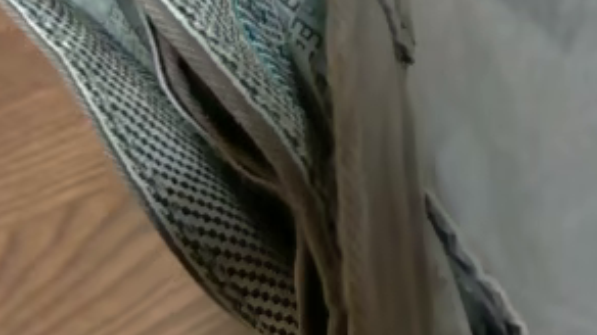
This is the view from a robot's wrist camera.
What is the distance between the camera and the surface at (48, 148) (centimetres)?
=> Estimated at 33.3 centimetres.
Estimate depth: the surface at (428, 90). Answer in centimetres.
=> Close to 30.5 centimetres.
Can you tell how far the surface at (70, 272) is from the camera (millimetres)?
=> Its depth is about 330 millimetres.
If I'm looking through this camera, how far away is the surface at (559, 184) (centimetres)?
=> Approximately 29.1 centimetres.
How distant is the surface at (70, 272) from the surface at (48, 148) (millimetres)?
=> Just about 61 millimetres.
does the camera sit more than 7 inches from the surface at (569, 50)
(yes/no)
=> yes
